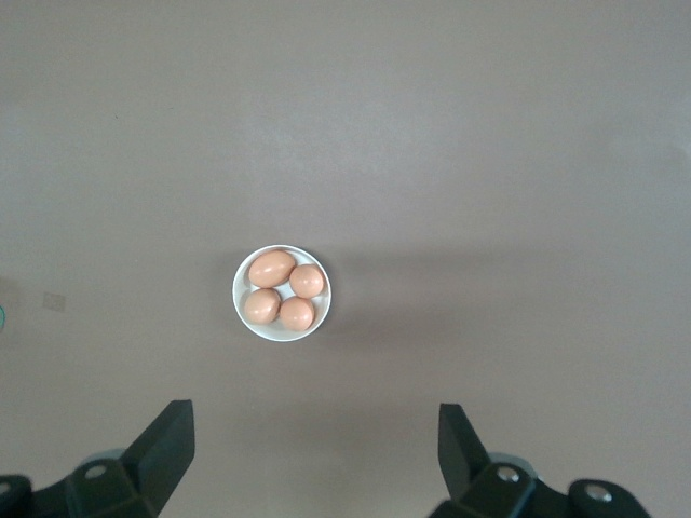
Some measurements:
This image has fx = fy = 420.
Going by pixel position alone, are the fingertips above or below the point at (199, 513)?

Above

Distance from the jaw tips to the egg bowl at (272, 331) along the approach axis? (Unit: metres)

0.350m

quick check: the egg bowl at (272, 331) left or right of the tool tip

Left

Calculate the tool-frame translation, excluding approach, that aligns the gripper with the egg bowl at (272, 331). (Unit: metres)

Left by 0.080m, down by 0.069m

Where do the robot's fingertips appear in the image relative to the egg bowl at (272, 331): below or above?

Below

